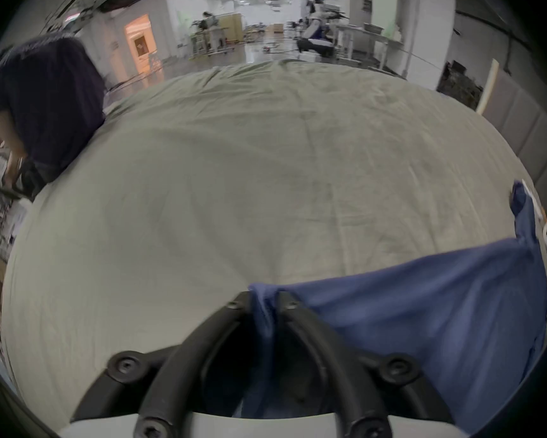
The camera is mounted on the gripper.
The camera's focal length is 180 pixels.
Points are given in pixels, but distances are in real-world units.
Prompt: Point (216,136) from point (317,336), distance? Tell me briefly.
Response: Approximately 21.8 centimeters.

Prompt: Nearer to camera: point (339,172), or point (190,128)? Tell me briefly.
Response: The closer one is point (339,172).

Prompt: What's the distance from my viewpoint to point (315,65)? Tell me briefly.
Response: Looks like 39.1 centimeters.

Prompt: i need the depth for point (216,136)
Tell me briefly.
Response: Roughly 19.7 centimeters from the viewpoint.

